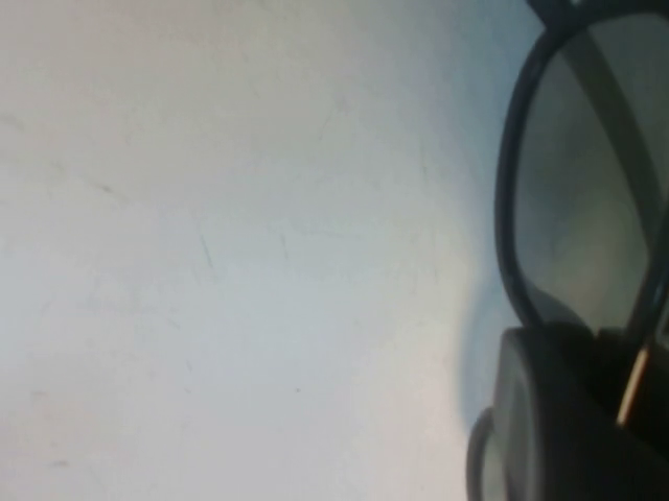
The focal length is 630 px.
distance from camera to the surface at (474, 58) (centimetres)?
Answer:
14.2 cm
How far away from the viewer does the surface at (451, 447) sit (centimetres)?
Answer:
18.8 cm
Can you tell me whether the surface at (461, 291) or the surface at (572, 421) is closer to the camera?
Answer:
the surface at (572, 421)
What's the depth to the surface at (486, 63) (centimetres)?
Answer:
14.0 cm
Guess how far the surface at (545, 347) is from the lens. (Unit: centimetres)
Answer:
10.7 cm
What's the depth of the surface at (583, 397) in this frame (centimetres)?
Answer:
9.0 cm
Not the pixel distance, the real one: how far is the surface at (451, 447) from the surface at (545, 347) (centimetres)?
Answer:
9.1 cm
